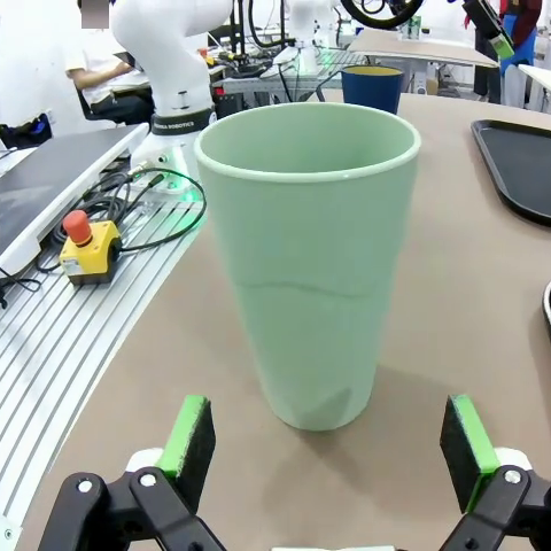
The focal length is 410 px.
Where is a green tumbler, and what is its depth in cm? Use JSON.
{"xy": [309, 183], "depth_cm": 11.9}
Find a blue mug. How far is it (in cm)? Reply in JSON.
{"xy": [373, 86], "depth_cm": 44.9}
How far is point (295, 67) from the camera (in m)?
1.57
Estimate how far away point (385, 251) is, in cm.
15.4
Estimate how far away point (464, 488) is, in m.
0.10
